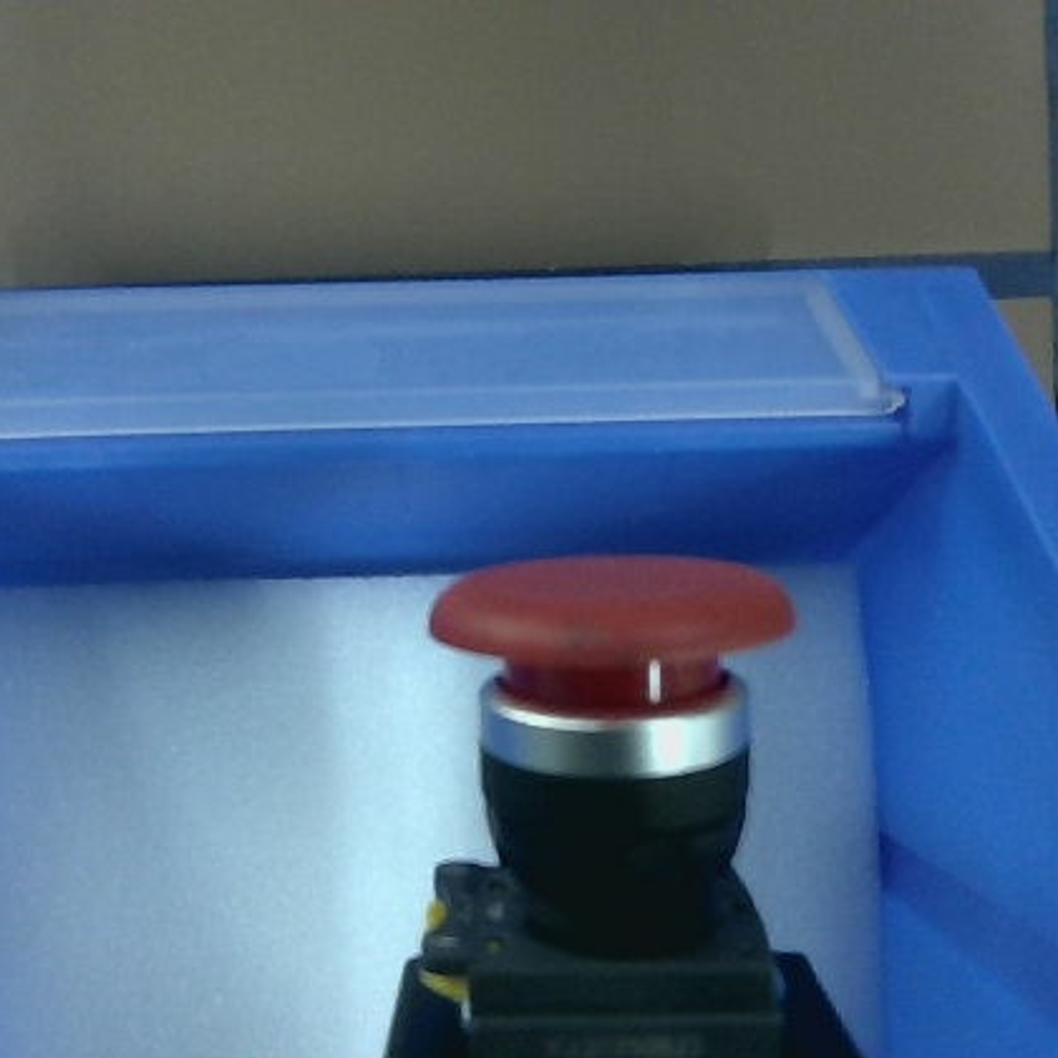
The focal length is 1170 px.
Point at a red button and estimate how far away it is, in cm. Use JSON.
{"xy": [605, 631], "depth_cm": 13.3}
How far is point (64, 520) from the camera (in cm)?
19.5
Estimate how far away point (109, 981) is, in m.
0.220
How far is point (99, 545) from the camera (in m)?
0.204
